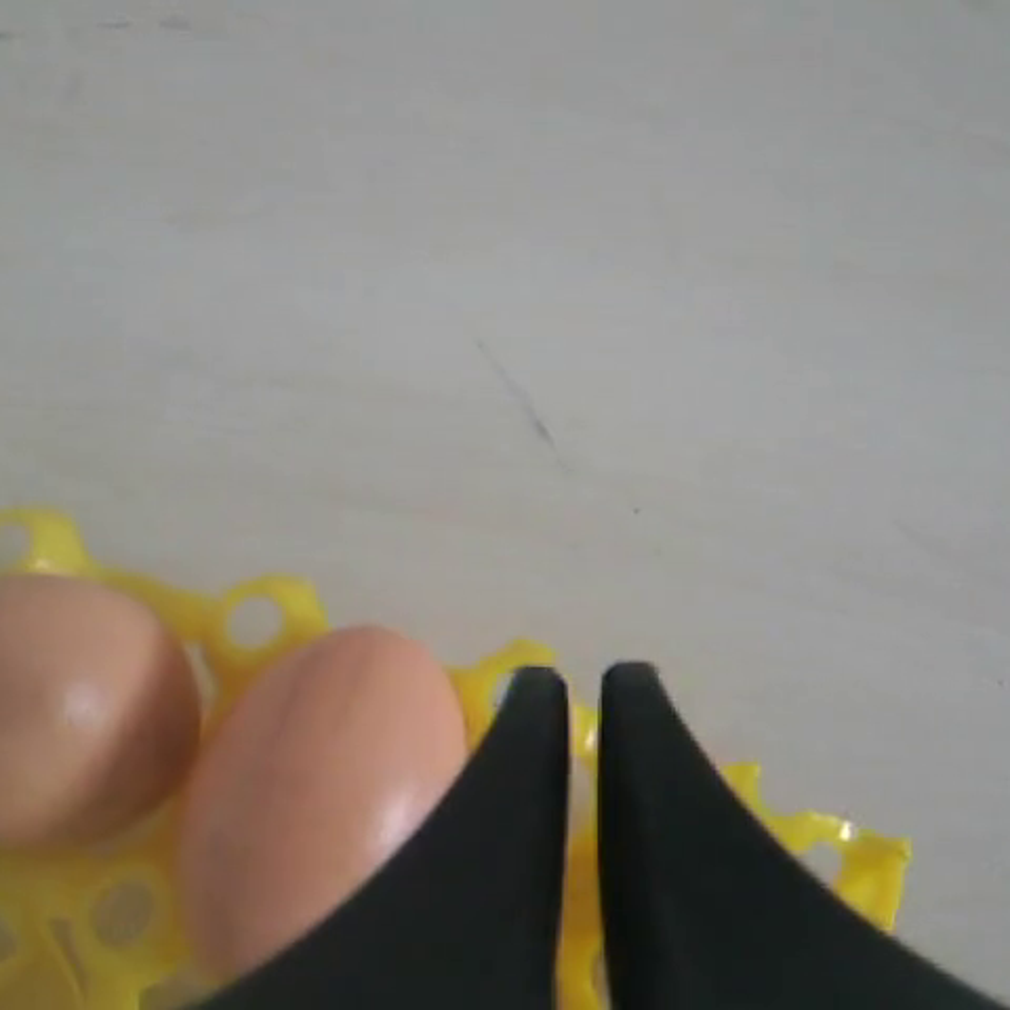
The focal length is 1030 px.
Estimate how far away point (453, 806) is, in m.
0.09
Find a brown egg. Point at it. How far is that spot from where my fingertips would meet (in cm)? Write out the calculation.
Where the fingertips would meet: pixel (589, 735), depth ≈ 12.0 cm
Brown egg: pixel (62, 699), depth ≈ 15.5 cm
Forward = object depth - fingertip depth = 15.5 - 12.0 = 3.5 cm
Right of the fingertips ≈ -7.8 cm
Down from the fingertips ≈ 0.4 cm
Distance = √(forward² + right² + down²) = √(3.5² + (-7.8)² + 0.4²) = 8.6 cm
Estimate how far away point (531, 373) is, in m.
0.26
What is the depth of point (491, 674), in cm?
22.5
